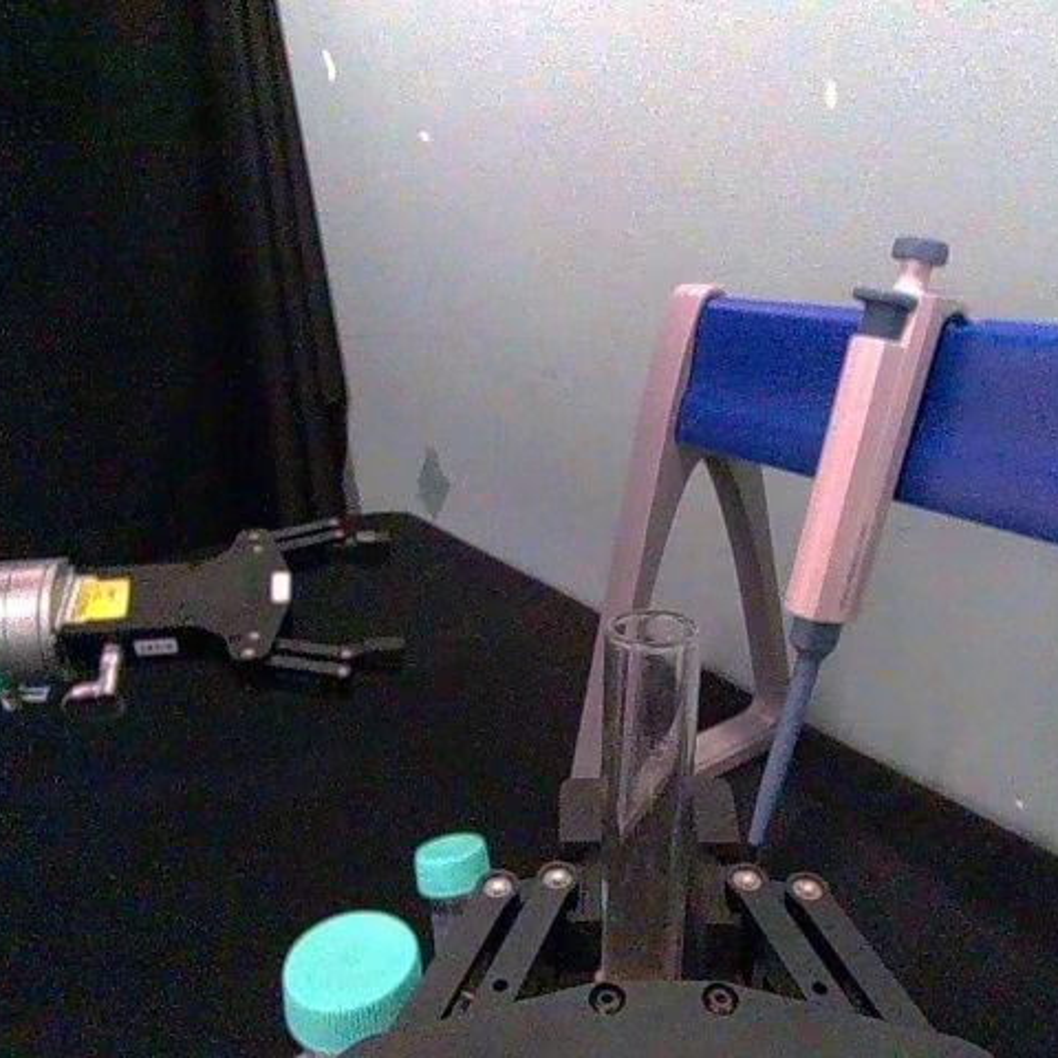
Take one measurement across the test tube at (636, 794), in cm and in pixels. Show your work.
Real size ≈ 1.4 cm
Endpoints: (603, 794), (689, 796)
Size in the image = √((689 - 603)² + (796 - 794)²) = 86 px
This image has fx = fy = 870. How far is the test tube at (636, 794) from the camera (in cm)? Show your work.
Distance = focal length × real size / size in the image = 870 × 1.4 / 86 = 14.2 cm
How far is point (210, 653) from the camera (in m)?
0.40
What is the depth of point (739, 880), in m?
0.14
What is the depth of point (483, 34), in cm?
64.8
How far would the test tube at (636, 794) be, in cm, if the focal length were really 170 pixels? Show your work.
Distance = focal length × real size / size in the image = 170 × 1.4 / 86 = 2.8 cm
